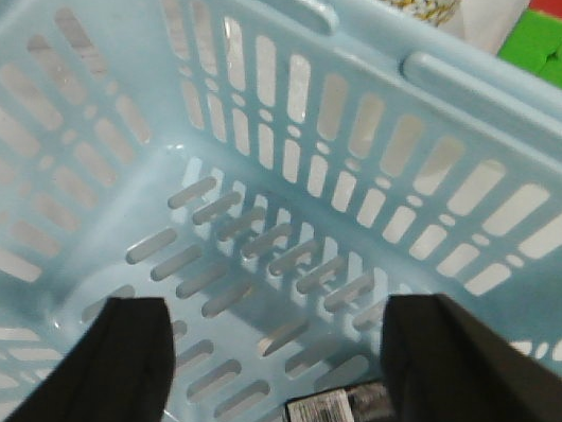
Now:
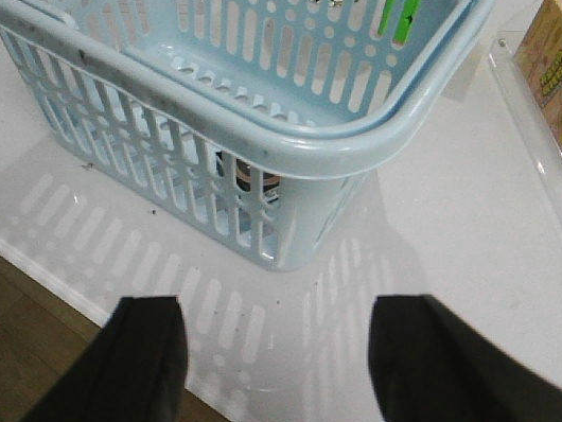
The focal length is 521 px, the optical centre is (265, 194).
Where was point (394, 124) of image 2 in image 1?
out of view
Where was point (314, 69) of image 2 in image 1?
[389, 221]
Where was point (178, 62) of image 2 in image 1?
[195, 166]
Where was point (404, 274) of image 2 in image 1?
out of view
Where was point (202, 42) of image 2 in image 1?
[224, 145]
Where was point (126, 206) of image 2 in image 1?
out of view
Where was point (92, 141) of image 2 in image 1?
hidden
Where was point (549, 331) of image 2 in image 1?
out of view
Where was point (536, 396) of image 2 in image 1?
on the gripper
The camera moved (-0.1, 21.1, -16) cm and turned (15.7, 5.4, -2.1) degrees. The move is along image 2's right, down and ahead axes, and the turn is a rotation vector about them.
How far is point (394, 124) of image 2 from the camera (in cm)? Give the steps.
In image 1: out of view, so can't triangulate
Depth ≈ 24.1 cm
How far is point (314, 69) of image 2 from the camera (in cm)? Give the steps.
In image 1: (389, 221)
Lens distortion: small
Corrected for the turn = (389, 221) rotated by (-15.7, -5.4, 2.1) degrees = (339, 372)
Disparity in y = 372 − 69 = 303 px
Pixels from centre = 372 − 194 = 178 px
Depth = (focal length × move down − pixels from centre × move ahead) ÷ disparity = (521 × 21.1 − 178 × (-16)) ÷ 303 = (10993.1 − (-2848)) ÷ 303 = 13841.1 ÷ 303 = 45.7 cm
